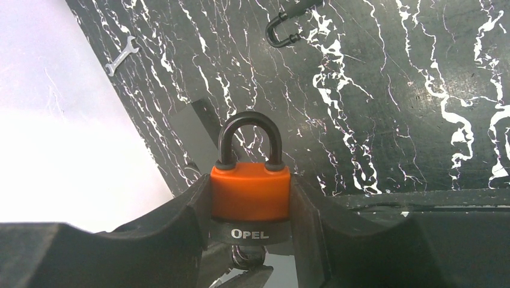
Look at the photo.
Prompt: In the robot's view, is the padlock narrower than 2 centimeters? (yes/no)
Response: No

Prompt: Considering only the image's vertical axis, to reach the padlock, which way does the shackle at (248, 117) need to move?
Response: down

